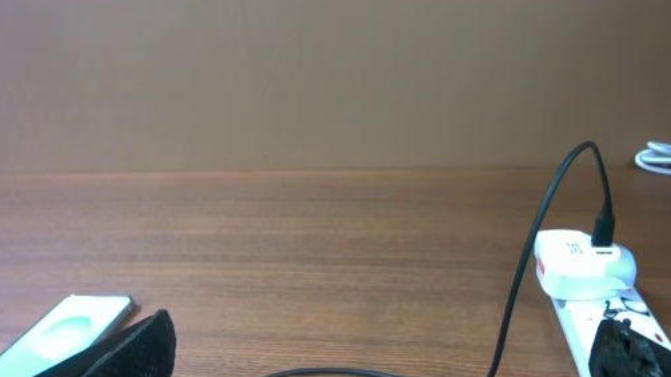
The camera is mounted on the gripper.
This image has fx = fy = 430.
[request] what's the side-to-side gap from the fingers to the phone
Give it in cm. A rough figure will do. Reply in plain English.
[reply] That's 26 cm left.
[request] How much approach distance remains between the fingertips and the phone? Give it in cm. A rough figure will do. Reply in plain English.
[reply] Roughly 21 cm.
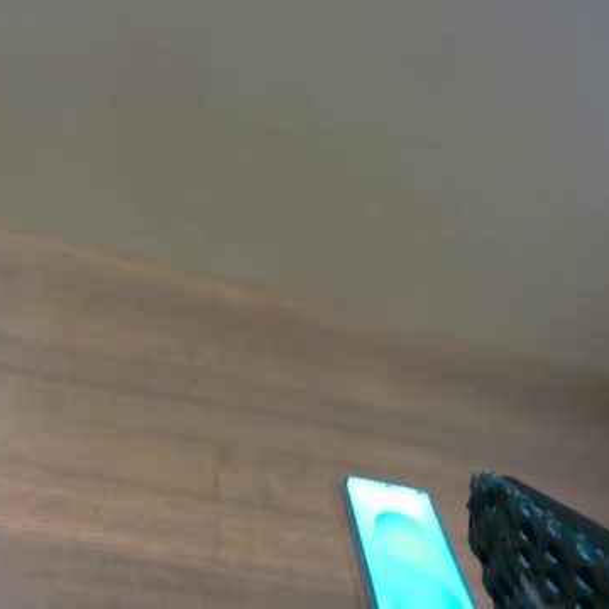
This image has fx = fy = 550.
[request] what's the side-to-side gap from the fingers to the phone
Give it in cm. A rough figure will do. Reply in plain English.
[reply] That's 12 cm right.
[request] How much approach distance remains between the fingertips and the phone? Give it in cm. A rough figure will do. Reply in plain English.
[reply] Roughly 17 cm.
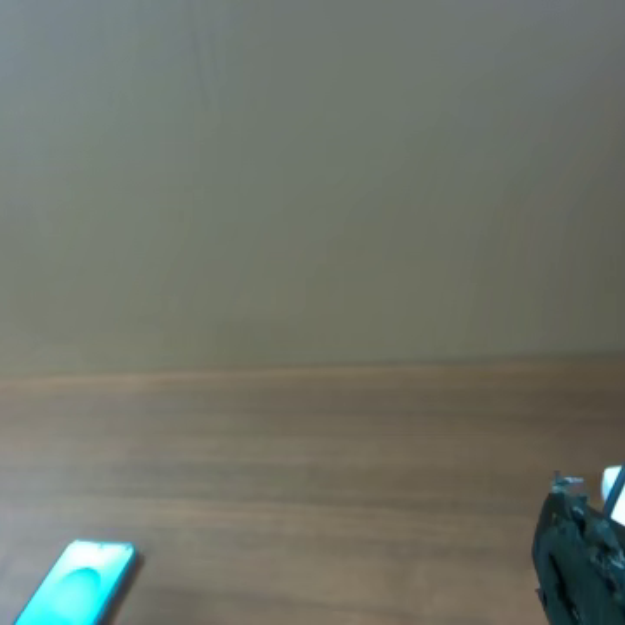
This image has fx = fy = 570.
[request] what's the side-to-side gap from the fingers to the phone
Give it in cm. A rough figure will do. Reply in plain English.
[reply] That's 15 cm left.
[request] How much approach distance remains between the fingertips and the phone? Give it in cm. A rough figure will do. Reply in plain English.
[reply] Roughly 23 cm.
